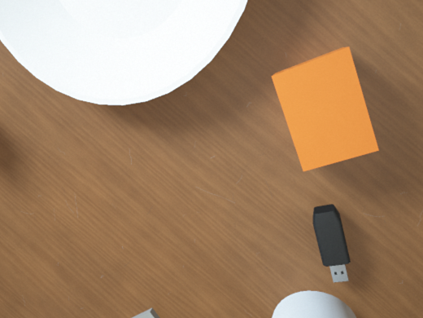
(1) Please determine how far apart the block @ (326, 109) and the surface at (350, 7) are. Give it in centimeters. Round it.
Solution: 5 centimeters.
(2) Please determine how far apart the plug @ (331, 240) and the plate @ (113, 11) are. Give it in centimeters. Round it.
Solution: 17 centimeters.
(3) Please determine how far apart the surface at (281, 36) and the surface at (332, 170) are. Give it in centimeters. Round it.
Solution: 7 centimeters.
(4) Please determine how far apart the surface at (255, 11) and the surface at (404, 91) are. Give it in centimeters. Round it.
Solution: 8 centimeters.
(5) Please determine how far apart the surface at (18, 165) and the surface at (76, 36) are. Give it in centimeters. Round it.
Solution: 10 centimeters.
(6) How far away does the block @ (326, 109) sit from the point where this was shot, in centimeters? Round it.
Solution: 16 centimeters.
